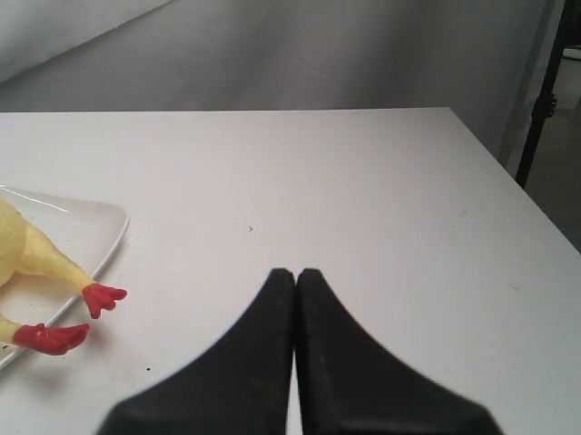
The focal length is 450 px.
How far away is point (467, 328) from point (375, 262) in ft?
0.304

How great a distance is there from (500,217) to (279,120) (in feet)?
1.073

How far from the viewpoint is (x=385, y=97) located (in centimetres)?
89.0

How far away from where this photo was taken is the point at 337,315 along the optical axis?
0.090 metres

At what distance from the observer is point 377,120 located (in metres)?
0.656

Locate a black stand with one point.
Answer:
(545, 100)

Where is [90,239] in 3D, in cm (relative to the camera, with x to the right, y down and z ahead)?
(-18.3, 3.7, 41.3)

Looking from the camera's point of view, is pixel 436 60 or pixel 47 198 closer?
pixel 47 198

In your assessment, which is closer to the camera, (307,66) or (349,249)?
(349,249)

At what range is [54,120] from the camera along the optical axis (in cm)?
63.5

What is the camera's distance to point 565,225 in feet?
5.012

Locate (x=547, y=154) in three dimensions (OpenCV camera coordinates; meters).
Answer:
(1.113, -0.195, 1.945)

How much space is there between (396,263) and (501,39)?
0.629 metres

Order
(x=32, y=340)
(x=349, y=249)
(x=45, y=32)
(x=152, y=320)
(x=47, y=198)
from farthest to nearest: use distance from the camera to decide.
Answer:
1. (x=45, y=32)
2. (x=47, y=198)
3. (x=349, y=249)
4. (x=152, y=320)
5. (x=32, y=340)

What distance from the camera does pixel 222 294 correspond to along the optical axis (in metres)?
0.362

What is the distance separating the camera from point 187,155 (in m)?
0.558

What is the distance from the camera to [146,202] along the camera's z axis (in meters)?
0.469

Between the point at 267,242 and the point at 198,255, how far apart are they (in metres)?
0.064
